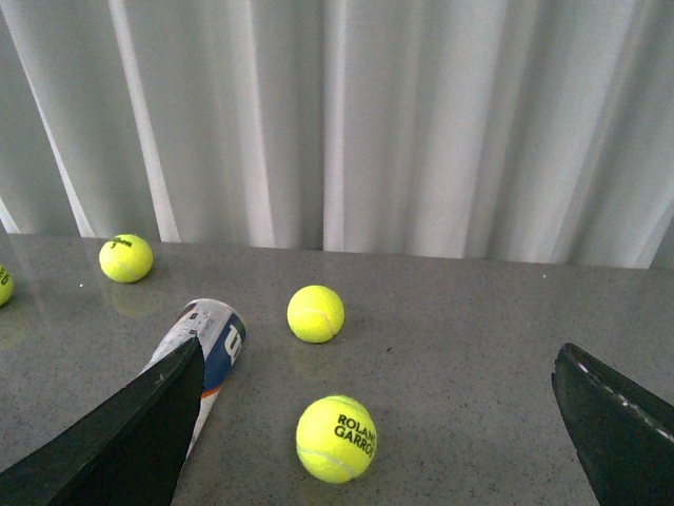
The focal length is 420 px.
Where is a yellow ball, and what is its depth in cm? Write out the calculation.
Location: (314, 308)
Edges: (315, 286), (315, 342)
Size in pixels = 342 − 286 = 56 px
Real size ≈ 6.5 cm
Depth = focal length × real size ÷ size in pixels = 420 × 6.5 ÷ 56 = 48.8 cm
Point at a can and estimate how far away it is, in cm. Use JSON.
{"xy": [209, 320], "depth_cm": 42.6}
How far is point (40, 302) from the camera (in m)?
0.572
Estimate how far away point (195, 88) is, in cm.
60.9
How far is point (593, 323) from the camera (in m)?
0.557
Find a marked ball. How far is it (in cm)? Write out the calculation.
Location: (335, 434)
Edges: (296, 439), (376, 439)
Size in pixels = 376 − 296 = 80 px
Real size ≈ 6.6 cm
Depth = focal length × real size ÷ size in pixels = 420 × 6.6 ÷ 80 = 34.6 cm
